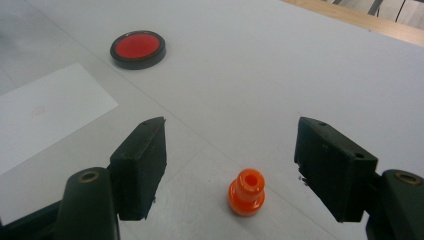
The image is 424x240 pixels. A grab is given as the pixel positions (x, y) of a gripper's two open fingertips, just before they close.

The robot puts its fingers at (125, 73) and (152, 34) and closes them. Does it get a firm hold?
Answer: Yes

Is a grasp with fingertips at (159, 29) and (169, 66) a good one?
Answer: No

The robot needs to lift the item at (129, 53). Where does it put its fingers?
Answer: [[104, 60], [173, 44]]

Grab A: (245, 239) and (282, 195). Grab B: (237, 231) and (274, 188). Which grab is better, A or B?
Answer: B

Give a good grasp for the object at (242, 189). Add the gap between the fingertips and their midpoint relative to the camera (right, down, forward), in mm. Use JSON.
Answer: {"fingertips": [[214, 186], [277, 212]], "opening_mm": 48, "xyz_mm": [24, 58, 158]}

